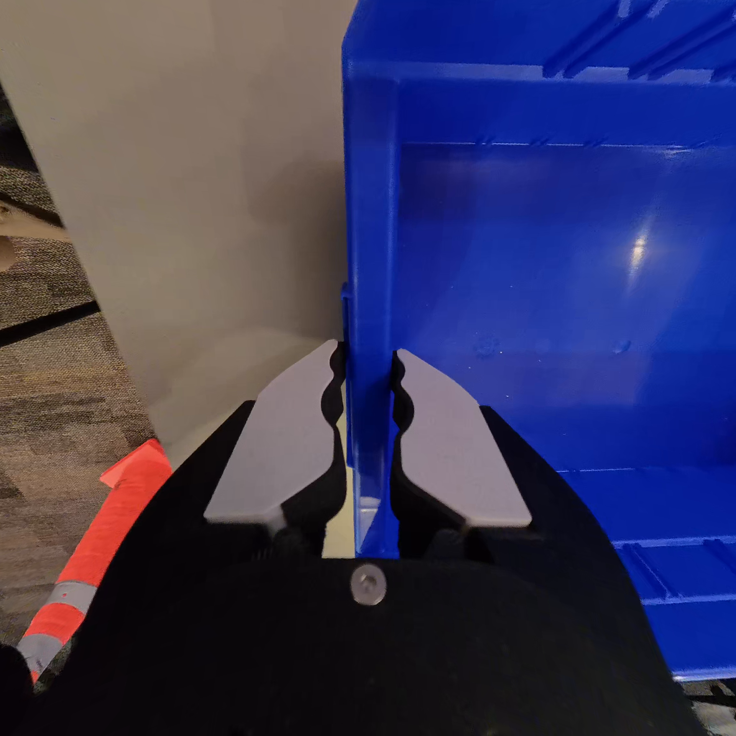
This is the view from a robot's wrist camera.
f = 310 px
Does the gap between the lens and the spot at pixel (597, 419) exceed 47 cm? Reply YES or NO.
NO
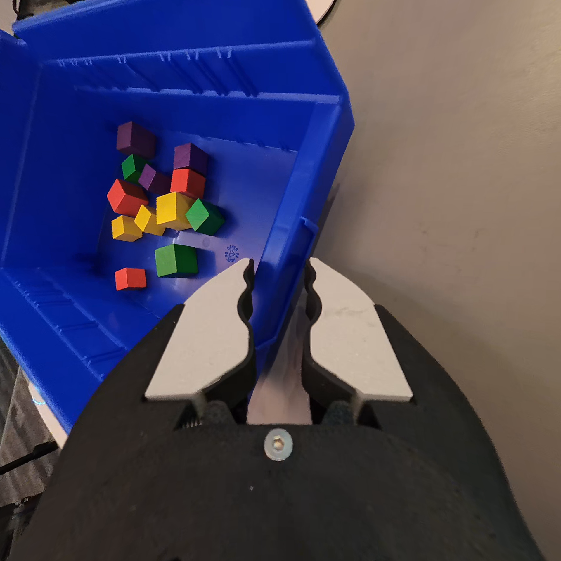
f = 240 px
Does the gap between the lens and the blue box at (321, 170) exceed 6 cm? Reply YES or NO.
YES
